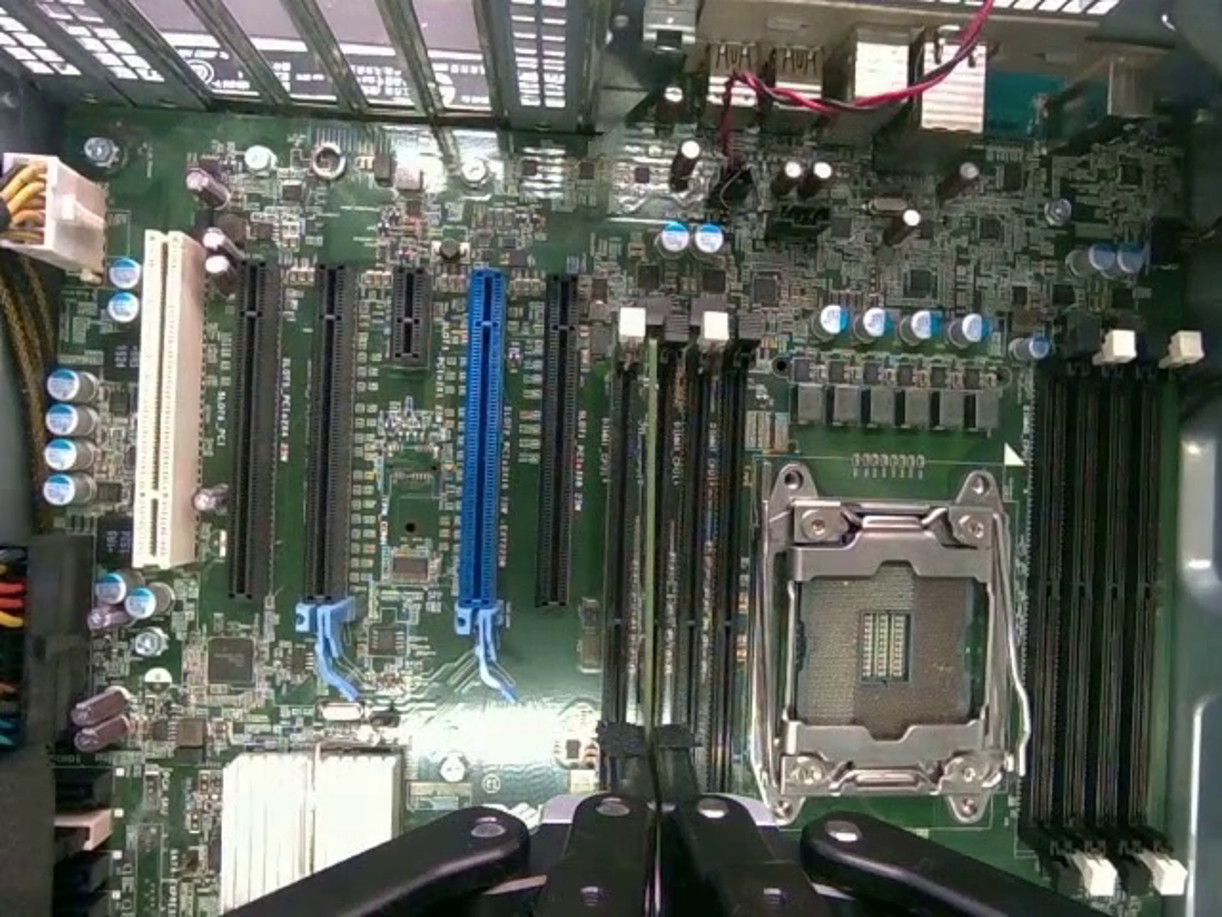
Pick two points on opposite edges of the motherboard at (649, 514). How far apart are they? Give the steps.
Actual size ~ 31.6 cm
Edge pixels: (54, 514), (1165, 514)
Apparent size = 1165 - 54 = 1111 px
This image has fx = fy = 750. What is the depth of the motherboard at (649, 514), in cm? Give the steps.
Depth = focal length * actual size / apparent size = 750 * 31.6 / 1111 = 21.3 cm
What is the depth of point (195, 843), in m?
0.20
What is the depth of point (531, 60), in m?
0.18
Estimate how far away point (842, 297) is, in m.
0.22
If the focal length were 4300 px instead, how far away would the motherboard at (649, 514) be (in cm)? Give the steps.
Depth = focal length * actual size / apparent size = 4300 * 31.6 / 1111 = 122.3 cm
